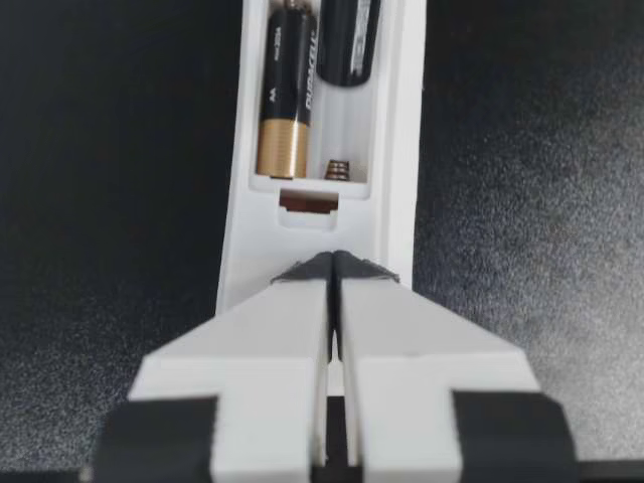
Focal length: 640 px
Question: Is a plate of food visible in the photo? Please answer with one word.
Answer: No

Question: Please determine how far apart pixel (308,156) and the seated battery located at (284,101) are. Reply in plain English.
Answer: The actual distance between pixel (308,156) and the seated battery located at (284,101) is close to 1.9 cm.

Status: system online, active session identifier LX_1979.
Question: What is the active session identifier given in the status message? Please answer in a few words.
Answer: LX_1979

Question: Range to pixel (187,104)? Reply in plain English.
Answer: Pixel (187,104) is at a depth of 22.6 cm.

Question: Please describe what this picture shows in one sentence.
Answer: A black-and-white gripper with its fingertips together is positioned over a white device on a dark speckled surface, with two batteries in or at the device's open compartment.

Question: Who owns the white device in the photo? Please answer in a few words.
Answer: The photo cannot show that.

